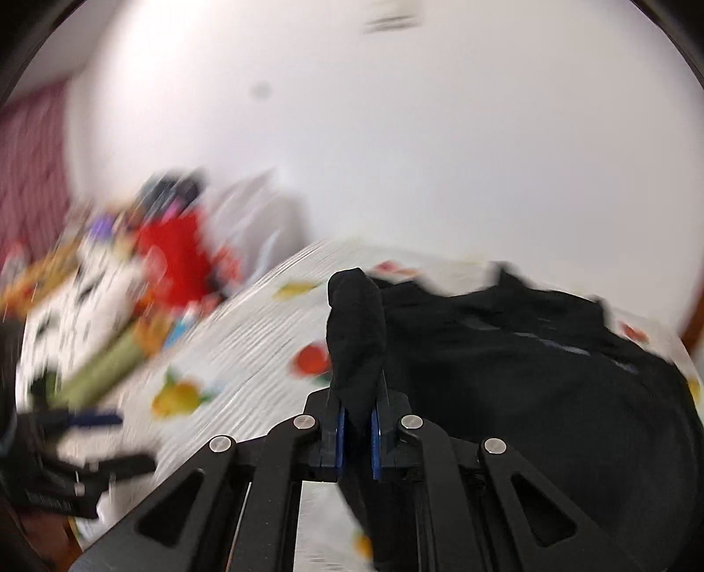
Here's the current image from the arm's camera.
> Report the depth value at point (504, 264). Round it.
Around 0.49 m.
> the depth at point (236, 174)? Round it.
Somewhere near 0.68 m.
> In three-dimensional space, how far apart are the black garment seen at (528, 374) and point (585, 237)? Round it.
Approximately 0.35 m.
